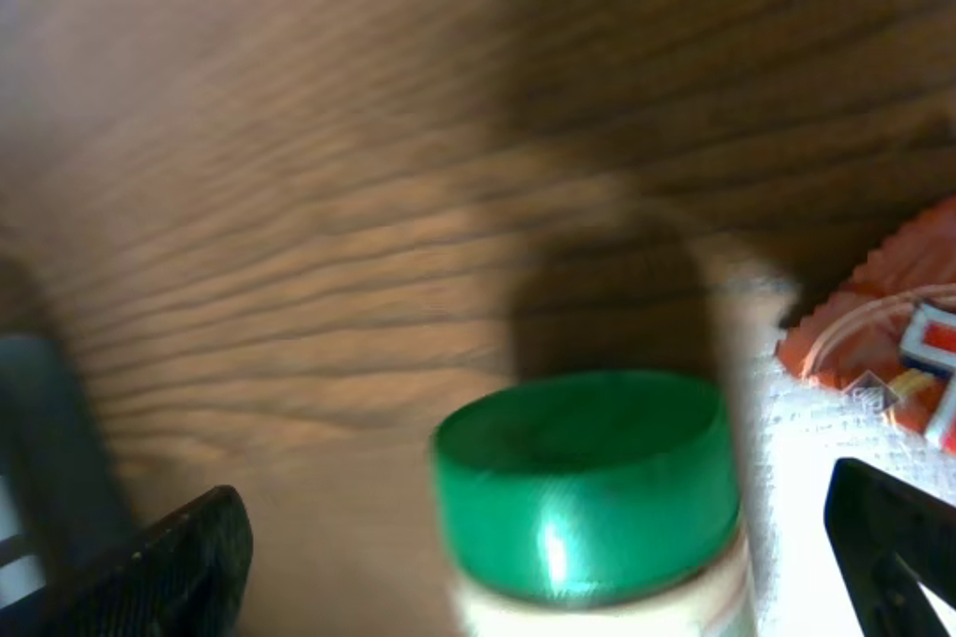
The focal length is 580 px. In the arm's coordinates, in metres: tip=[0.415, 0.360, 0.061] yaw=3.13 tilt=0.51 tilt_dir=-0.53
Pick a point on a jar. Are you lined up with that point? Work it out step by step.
Jar: pixel (588, 494)
Spot straight below the gripper: (534, 512)
Error right in the picture ≈ 0.008 m
Error up in the picture ≈ 0.004 m
Picture right, in the arm's axes = (cos(yaw), sin(yaw)) = (cos(3.13), sin(3.13)) = (-1.000, 0.012)
Picture up, in the arm's axes = (-sin(yaw), cos(yaw)) = (-0.012, -1.000)
Move = error right · picture right + error up · picture up = 0.008 · (-1.000, 0.012) + 0.004 · (-0.012, -1.000) = (-0.008, -0.004) m
New position = tip + move = (0.415, 0.360) + (-0.008, -0.004) = (0.407, 0.356) m
Length of the move = √((-0.008)² + (-0.004)²) = 0.009 m
Lined up (within 0.02 m)? 0.009 < 0.02, so yes
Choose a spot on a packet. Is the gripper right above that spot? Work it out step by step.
Packet: pixel (949, 335)
Spot straight below the gripper: (534, 512)
Error right in the picture ≈ 0.064 m
Error up in the picture ≈ 0.029 m
Picture right, in the arm's axes = (cos(yaw), sin(yaw)) = (cos(3.13), sin(3.13)) = (-1.000, 0.012)
Picture up, in the arm's axes = (-sin(yaw), cos(yaw)) = (-0.012, -1.000)
Move = error right · picture right + error up · picture up = 0.064 · (-1.000, 0.012) + 0.029 · (-0.012, -1.000) = (-0.064, -0.028) m
New position = tip + move = (0.415, 0.360) + (-0.064, -0.028) = (0.351, 0.332) m
Length of the move = √((-0.064)² + (-0.028)²) = 0.070 m
Lined up (within 0.02 m)? 0.070 ≥ 0.02, so no
